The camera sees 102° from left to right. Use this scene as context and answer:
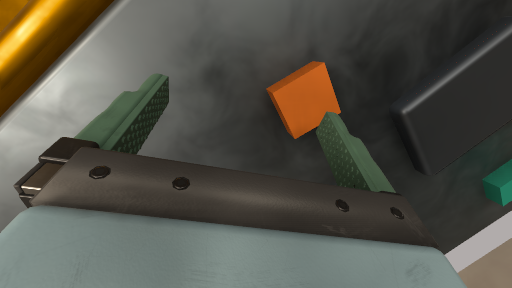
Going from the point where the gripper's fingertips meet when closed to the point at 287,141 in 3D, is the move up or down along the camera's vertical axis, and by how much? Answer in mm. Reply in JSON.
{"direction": "down", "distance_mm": 24}

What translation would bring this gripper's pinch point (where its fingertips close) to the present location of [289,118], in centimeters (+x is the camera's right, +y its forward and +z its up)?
(3.5, 3.8, -0.4)

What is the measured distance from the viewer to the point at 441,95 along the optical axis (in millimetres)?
215

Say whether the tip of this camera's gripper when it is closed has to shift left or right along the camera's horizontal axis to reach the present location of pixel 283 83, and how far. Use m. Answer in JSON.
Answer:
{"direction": "right", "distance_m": 0.029}

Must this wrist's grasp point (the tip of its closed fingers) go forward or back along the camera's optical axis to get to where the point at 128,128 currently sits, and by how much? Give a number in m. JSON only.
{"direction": "back", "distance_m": 0.060}

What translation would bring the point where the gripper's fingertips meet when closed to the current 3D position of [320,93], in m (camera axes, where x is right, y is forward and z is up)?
(0.062, 0.034, 0.018)

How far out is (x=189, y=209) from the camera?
53 mm

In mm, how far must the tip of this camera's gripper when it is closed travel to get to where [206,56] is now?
64

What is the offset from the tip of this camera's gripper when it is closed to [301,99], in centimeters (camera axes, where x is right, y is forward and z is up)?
(4.5, 3.3, 1.2)

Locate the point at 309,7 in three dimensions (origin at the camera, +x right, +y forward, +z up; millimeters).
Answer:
(45, 175, 114)

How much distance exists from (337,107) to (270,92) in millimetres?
65

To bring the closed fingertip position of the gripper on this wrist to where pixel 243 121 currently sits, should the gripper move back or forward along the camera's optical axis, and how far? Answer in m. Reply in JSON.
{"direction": "forward", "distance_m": 0.053}

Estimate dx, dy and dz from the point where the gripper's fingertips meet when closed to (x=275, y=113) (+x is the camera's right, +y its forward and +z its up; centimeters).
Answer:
(2.4, 5.7, 0.3)

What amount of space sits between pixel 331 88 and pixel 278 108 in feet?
0.16

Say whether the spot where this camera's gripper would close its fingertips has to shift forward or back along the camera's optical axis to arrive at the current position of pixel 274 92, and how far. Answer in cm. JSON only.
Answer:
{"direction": "forward", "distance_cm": 2.6}

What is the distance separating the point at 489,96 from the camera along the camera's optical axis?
22.9 centimetres

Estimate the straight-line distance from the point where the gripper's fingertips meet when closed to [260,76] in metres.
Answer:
0.05

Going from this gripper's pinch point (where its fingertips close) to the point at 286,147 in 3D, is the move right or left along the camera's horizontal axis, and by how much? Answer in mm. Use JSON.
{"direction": "right", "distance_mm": 38}

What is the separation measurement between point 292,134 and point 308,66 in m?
0.06

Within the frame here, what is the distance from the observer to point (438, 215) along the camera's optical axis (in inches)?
13.22
